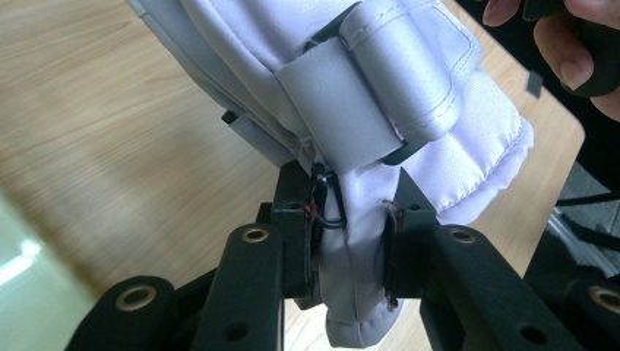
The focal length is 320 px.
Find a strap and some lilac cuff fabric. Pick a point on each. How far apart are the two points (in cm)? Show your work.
Strap: at (337, 103), depth ≈ 7.6 cm
Lilac cuff fabric: at (361, 242), depth ≈ 8.4 cm
Gap in the image plane ≈ 3.6 cm
Depth gap = 8.4 − 7.6 = 0.8 cm
Total distance = √(gap in the image plane² + depth gap²) = √(3.6² + 0.8²) = 3.7 cm
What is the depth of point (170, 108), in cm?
25.1
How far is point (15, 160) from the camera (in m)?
0.204
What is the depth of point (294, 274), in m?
0.080
